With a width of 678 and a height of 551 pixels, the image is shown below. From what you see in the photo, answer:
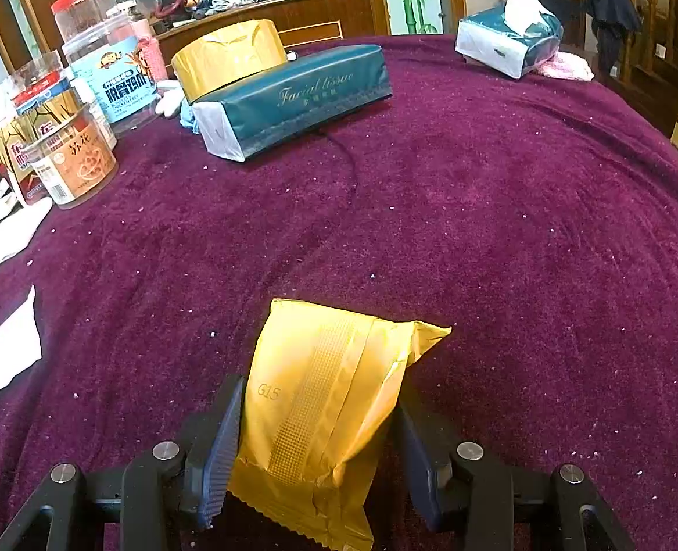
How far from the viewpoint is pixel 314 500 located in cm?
8.8

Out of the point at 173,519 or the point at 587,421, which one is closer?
the point at 173,519

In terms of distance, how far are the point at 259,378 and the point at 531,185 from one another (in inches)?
7.56

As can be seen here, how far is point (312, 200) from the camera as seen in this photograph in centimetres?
20.9

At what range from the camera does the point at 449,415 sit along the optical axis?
115 millimetres

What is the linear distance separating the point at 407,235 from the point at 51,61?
0.346 metres

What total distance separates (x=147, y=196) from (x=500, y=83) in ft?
1.188

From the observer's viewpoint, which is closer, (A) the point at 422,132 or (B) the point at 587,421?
(B) the point at 587,421

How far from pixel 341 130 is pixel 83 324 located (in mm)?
231

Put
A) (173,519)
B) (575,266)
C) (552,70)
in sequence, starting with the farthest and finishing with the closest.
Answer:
(552,70) → (575,266) → (173,519)

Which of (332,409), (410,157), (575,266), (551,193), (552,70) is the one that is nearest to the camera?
(332,409)

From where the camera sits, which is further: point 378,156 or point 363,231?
point 378,156

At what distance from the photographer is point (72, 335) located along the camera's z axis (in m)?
0.164

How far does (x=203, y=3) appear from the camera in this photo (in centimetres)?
82.7

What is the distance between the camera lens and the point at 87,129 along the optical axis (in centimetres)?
25.6

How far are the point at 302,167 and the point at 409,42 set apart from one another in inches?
14.26

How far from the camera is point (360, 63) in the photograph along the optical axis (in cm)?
24.4

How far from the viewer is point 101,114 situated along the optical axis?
0.336 metres

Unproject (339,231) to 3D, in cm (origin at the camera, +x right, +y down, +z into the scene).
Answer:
(0.0, -2.3, 18.7)

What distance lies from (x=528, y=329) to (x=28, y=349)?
274 millimetres

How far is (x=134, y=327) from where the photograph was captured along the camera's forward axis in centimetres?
16.2

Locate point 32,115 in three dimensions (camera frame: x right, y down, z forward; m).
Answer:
(-0.267, -0.151, 0.207)

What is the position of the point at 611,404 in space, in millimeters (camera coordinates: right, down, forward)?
(108, 47, 103)
